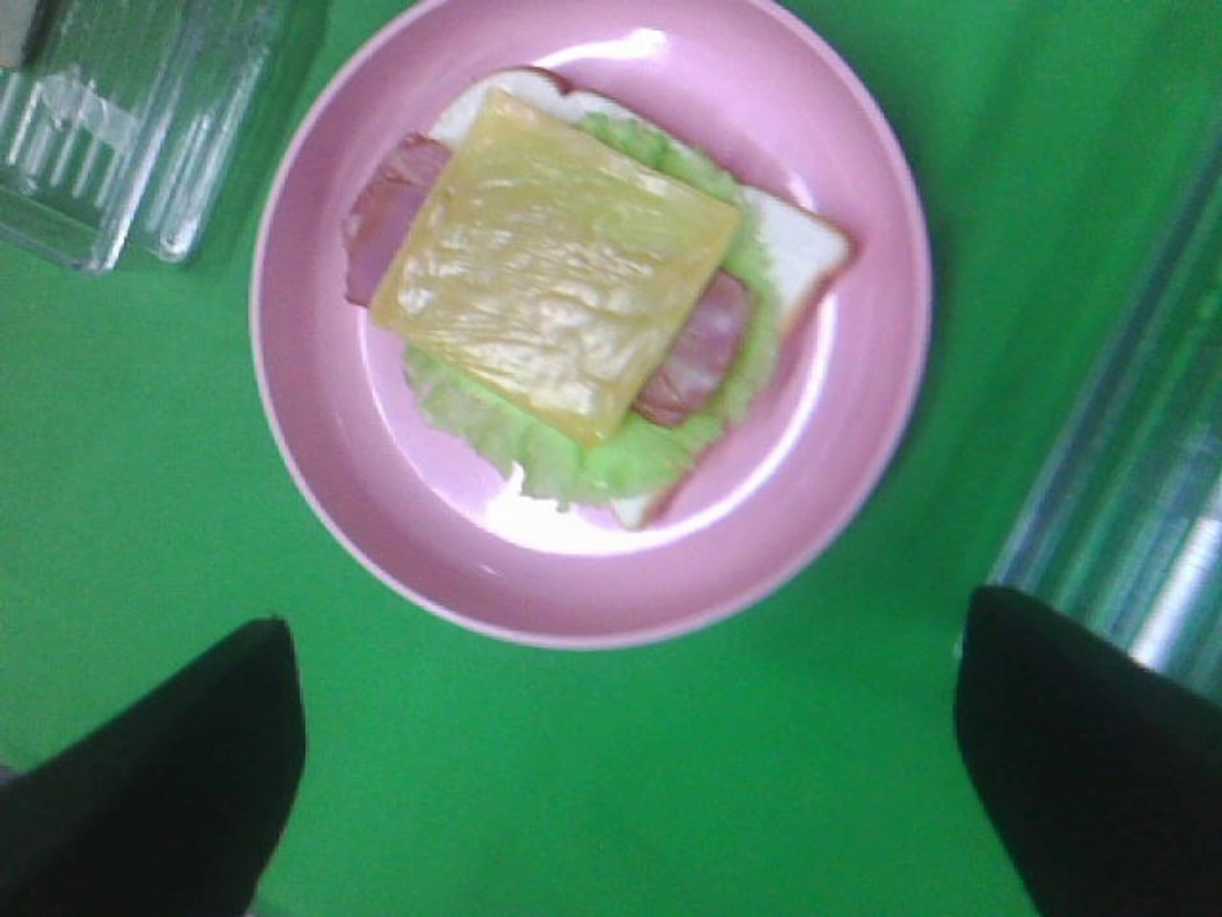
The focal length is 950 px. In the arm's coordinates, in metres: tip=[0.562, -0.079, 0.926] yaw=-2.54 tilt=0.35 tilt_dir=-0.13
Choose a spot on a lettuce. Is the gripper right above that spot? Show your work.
Lettuce: pixel (642, 457)
Going straight down, the gripper lands at: (752, 447)
Offset right in the image ≈ -0.030 m
Offset up in the image ≈ 0.000 m
Image right, in the arm's axes = (cos(yaw), sin(yaw)) = (cos(-2.54), sin(-2.54)) = (-0.824, -0.566)
Image up, in the arm's axes = (-sin(yaw), cos(yaw)) = (0.566, -0.824)
Move = offset right * image right + offset up * image up = -0.030 * (-0.824, -0.566) + 0.000 * (0.566, -0.824) = (0.025, 0.017) m
Target = tip + move = (0.562, -0.079) + (0.025, 0.017) = (0.587, -0.062) m
Distance to move = sqrt(0.025^2 + 0.017^2) = 0.030 m
Lined up (within 0.02 m)? 0.030 >= 0.02, so no
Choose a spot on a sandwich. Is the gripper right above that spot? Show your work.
Sandwich: pixel (592, 295)
Going straight down, the gripper lands at: (752, 447)
Offset right in the image ≈ -0.046 m
Offset up in the image ≈ 0.048 m
Image right, in the arm's axes = (cos(yaw), sin(yaw)) = (cos(-2.54), sin(-2.54)) = (-0.824, -0.566)
Image up, in the arm's axes = (-sin(yaw), cos(yaw)) = (0.566, -0.824)
Move = offset right * image right + offset up * image up = -0.046 * (-0.824, -0.566) + 0.048 * (0.566, -0.824) = (0.065, -0.014) m
Target = tip + move = (0.562, -0.079) + (0.065, -0.014) = (0.627, -0.093) m
Distance to move = sqrt(0.065^2 + (-0.014)^2) = 0.066 m
Lined up (within 0.02 m)? 0.066 >= 0.02, so no
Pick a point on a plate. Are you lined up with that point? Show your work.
Plate: pixel (732, 75)
Going straight down, the gripper lands at: (752, 447)
Offset right in the image ≈ -0.010 m
Offset up in the image ≈ 0.114 m
Image right, in the arm's axes = (cos(yaw), sin(yaw)) = (cos(-2.54), sin(-2.54)) = (-0.824, -0.566)
Image up, in the arm's axes = (-sin(yaw), cos(yaw)) = (0.566, -0.824)
Move = offset right * image right + offset up * image up = -0.010 * (-0.824, -0.566) + 0.114 * (0.566, -0.824) = (0.073, -0.088) m
Target = tip + move = (0.562, -0.079) + (0.073, -0.088) = (0.635, -0.167) m
Distance to move = sqrt(0.073^2 + (-0.088)^2) = 0.114 m
Lined up (within 0.02 m)? 0.114 >= 0.02, so no
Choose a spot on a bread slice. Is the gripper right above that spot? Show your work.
Bread slice: pixel (808, 249)
Going straight down, the gripper lands at: (752, 447)
Offset right in the image ≈ 0.015 m
Offset up in the image ≈ 0.061 m
Image right, in the arm's axes = (cos(yaw), sin(yaw)) = (cos(-2.54), sin(-2.54)) = (-0.824, -0.566)
Image up, in the arm's axes = (-sin(yaw), cos(yaw)) = (0.566, -0.824)
Move = offset right * image right + offset up * image up = 0.015 * (-0.824, -0.566) + 0.061 * (0.566, -0.824) = (0.022, -0.059) m
Target = tip + move = (0.562, -0.079) + (0.022, -0.059) = (0.584, -0.138) m
Distance to move = sqrt(0.022^2 + (-0.059)^2) = 0.063 m
Lined up (within 0.02 m)? 0.063 >= 0.02, so no
